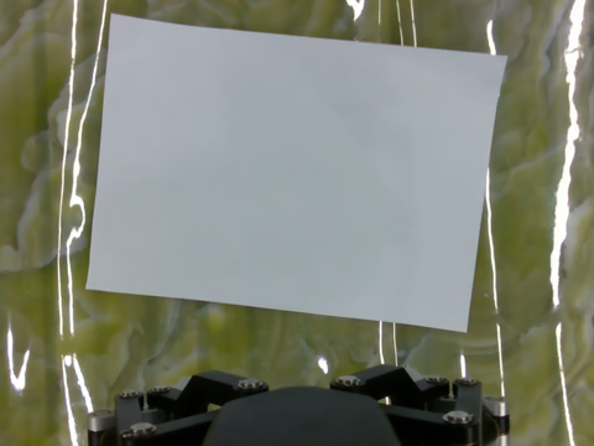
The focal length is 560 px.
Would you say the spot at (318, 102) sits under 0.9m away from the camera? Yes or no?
Yes.
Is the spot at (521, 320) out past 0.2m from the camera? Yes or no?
Yes.
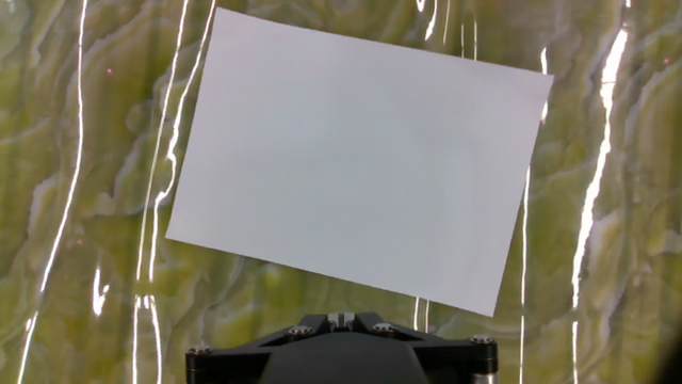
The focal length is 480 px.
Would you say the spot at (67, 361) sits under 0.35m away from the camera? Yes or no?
No.
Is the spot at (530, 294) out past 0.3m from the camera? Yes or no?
Yes.
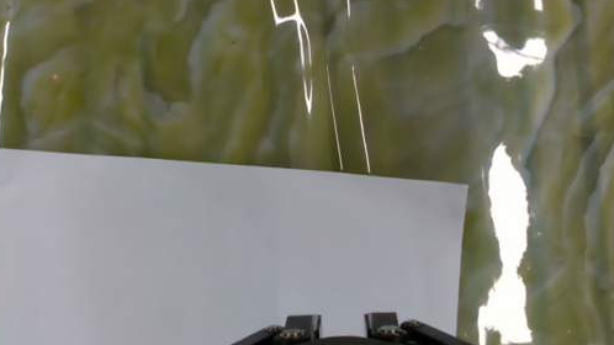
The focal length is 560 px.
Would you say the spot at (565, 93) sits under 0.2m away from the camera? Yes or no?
No.
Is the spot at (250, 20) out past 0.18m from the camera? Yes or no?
Yes.
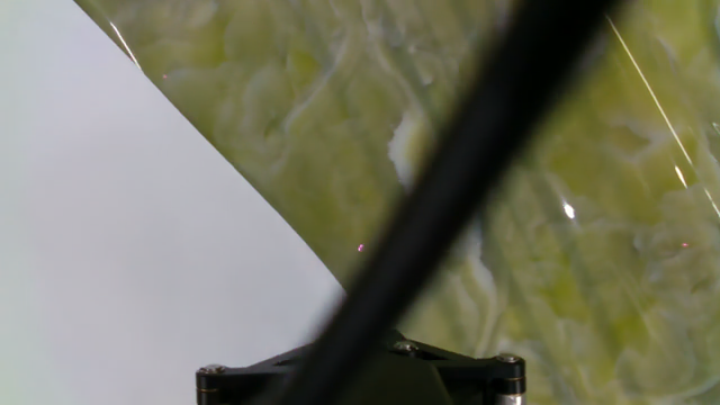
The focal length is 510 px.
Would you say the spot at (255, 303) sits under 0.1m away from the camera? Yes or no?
No.
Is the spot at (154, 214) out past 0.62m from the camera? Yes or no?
No.
